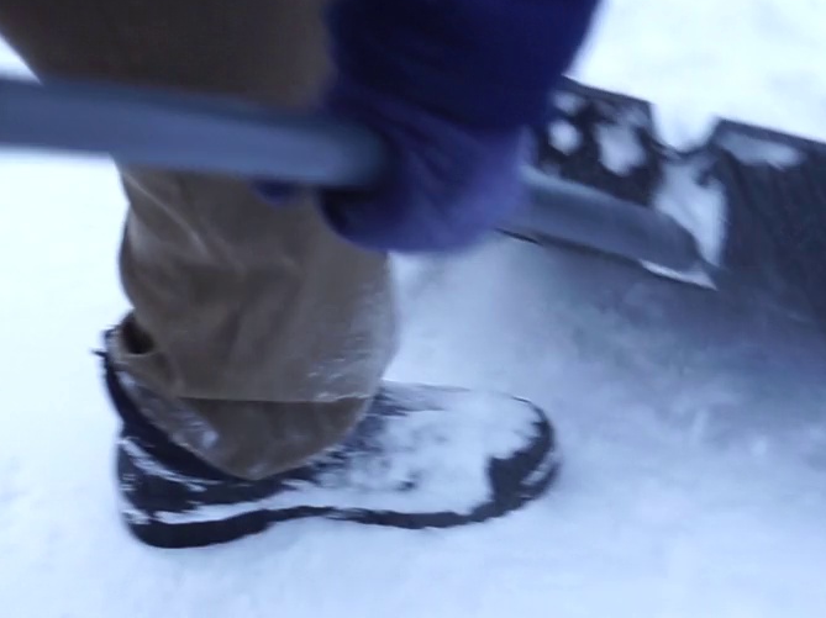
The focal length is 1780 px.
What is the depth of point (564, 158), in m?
1.337
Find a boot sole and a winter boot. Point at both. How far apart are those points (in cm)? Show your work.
Boot sole: at (262, 521), depth ≈ 126.7 cm
Winter boot: at (350, 476), depth ≈ 126.3 cm
Gap across the image ≈ 7.1 cm
Depth gap = 126.7 − 126.3 = 0.4 cm
Distance = √(gap across the image² + depth gap²) = √(7.1² + 0.4²) = 7.1 cm
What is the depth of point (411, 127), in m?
0.890
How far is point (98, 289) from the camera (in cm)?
144.1
